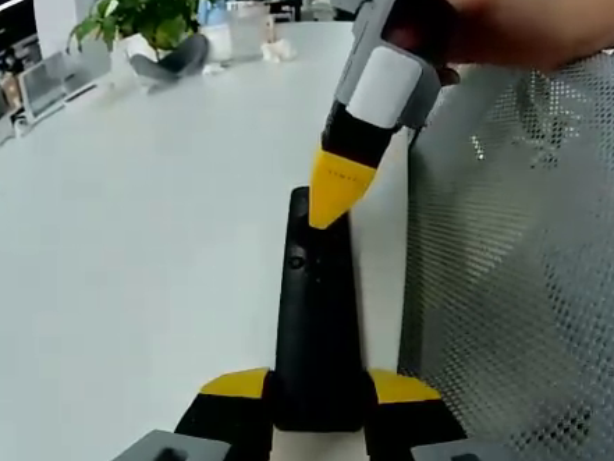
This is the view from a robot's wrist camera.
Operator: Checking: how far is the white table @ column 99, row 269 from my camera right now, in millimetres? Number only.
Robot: 175
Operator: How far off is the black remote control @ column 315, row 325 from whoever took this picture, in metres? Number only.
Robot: 0.12
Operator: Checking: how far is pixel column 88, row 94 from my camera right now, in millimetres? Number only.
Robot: 623
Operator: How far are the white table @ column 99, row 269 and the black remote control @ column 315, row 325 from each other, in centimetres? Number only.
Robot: 16
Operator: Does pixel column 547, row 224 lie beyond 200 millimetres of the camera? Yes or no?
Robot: No
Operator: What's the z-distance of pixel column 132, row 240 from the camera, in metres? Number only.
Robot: 0.19
